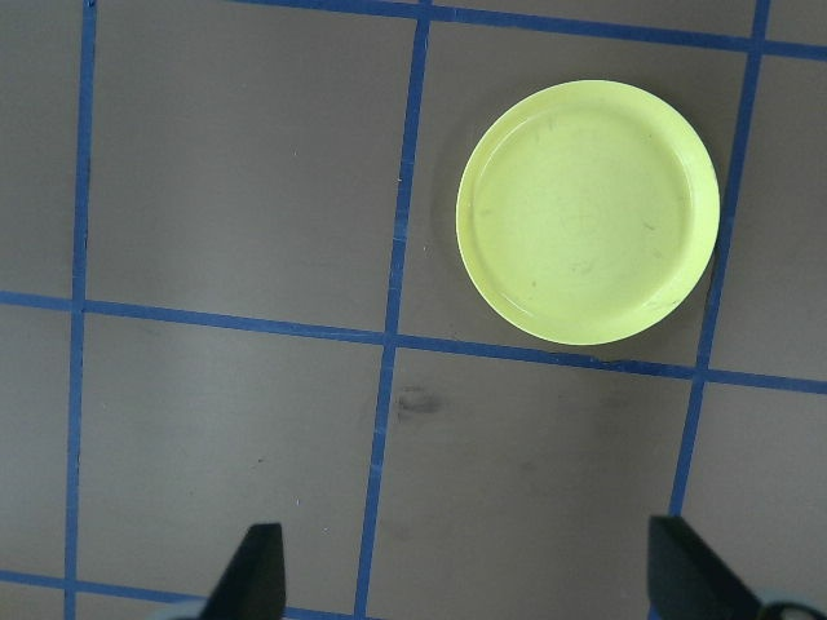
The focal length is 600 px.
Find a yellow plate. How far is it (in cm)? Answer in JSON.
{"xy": [587, 203], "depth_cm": 43.6}
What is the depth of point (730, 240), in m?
0.44
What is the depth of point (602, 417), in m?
0.46
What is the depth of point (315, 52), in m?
0.43
